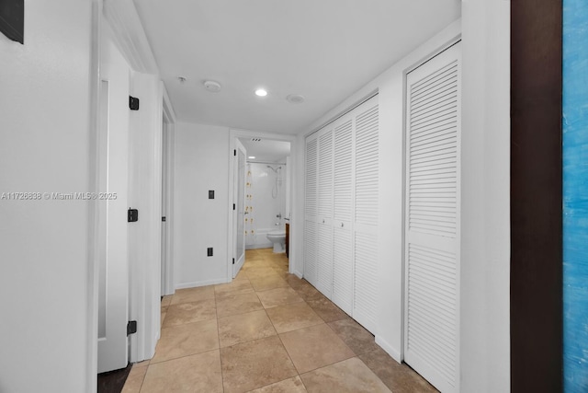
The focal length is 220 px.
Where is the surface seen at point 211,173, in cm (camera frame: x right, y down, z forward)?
(-114, -32, 304)

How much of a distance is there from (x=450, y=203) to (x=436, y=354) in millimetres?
945

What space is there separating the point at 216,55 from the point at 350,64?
978 millimetres

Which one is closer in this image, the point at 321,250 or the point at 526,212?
the point at 526,212

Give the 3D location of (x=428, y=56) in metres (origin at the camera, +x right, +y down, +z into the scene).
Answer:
(0.87, -0.90, 1.42)

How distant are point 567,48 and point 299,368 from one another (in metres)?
1.91

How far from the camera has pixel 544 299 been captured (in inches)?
14.3

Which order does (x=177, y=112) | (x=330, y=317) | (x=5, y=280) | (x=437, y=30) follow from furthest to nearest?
(x=177, y=112), (x=330, y=317), (x=437, y=30), (x=5, y=280)

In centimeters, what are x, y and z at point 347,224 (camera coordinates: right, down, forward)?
(56, 29, 229)

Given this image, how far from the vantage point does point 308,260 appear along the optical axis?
313 cm

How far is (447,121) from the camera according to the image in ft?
4.34

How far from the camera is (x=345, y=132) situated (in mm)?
2336

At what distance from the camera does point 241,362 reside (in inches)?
62.7

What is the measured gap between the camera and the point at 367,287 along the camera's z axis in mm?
2004

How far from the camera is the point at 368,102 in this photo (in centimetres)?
200

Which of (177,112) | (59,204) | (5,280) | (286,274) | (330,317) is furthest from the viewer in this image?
(286,274)

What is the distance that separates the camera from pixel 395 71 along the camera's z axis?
5.38 ft

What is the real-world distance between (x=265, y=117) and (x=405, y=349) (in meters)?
2.63

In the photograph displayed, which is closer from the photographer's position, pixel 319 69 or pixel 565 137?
pixel 565 137

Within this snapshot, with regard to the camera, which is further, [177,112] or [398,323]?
[177,112]

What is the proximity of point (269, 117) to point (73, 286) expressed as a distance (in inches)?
96.2

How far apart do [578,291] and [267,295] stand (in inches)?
104

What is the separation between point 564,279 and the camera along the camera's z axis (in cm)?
35
